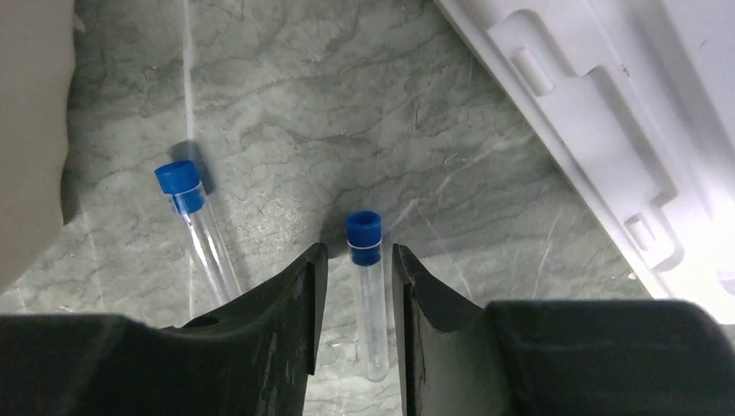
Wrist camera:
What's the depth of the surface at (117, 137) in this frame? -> Looks like 0.132 m.
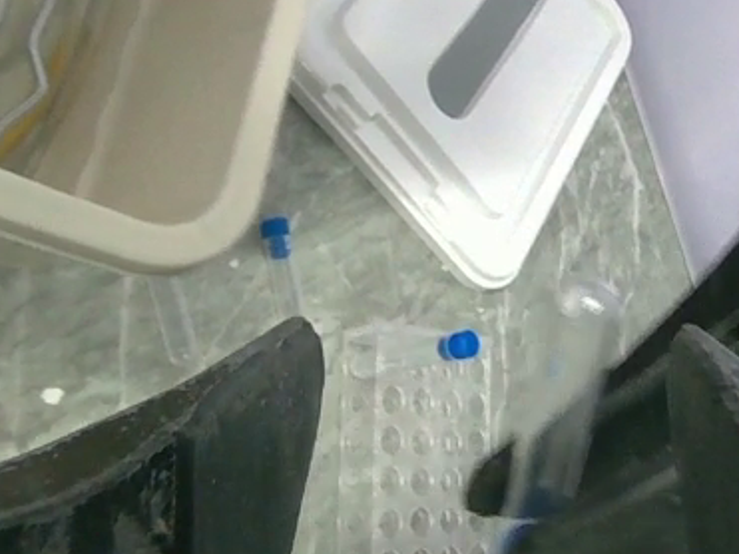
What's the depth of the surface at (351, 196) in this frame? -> Looks like 0.470 m.
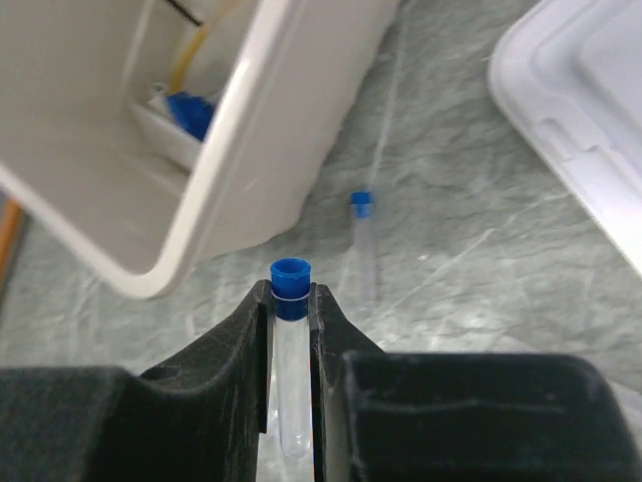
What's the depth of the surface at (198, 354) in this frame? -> Looks like 0.084 m.
